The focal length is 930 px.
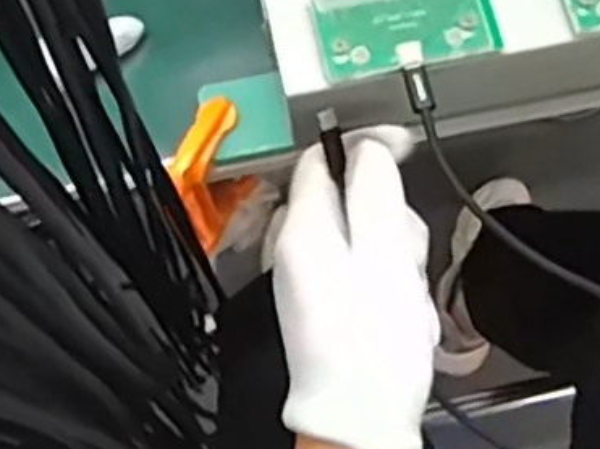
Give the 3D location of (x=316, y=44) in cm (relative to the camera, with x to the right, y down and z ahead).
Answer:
(0.8, -7.7, 39.6)

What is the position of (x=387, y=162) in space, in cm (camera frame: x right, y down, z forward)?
(3.4, -2.4, 35.9)

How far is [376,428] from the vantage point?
13.02 inches

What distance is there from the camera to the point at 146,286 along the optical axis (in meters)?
0.52

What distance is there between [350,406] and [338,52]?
0.481 feet

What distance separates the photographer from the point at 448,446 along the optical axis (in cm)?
101.5

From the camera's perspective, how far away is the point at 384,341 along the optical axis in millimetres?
340

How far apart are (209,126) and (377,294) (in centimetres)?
13.3

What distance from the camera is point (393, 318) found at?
1.124 ft

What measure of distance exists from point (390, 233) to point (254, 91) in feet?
0.42

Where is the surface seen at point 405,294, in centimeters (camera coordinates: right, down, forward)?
(4.0, 2.6, 34.5)

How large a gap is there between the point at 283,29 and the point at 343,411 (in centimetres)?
16.6

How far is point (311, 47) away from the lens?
1.300 feet

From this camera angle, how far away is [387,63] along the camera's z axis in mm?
385

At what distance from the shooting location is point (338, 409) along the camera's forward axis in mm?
334

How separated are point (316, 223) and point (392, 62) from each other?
7.8 cm

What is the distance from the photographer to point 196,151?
425mm

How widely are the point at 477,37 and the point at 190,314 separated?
238 mm
